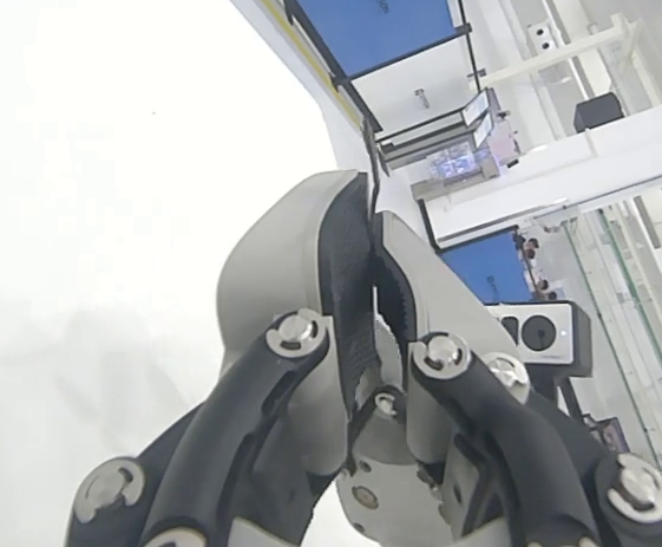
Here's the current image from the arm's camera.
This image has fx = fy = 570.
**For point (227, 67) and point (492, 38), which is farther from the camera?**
point (492, 38)

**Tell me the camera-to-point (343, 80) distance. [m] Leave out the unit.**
3.32

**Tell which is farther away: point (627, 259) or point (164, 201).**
point (627, 259)

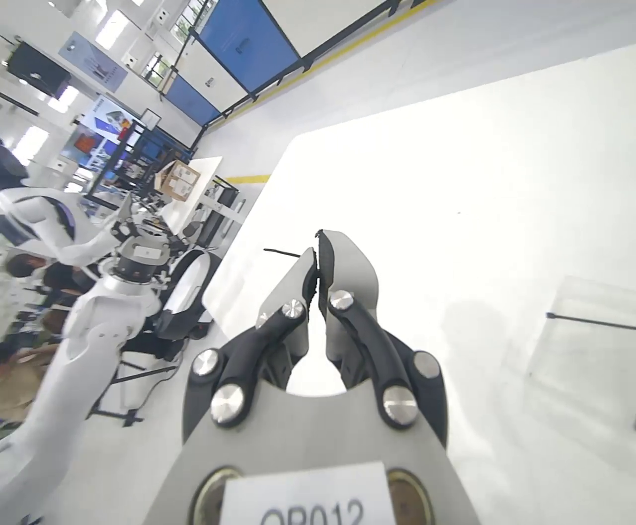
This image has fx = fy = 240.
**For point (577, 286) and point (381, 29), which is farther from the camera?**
point (381, 29)

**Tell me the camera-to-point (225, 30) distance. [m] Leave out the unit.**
2.54

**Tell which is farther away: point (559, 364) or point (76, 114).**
point (76, 114)

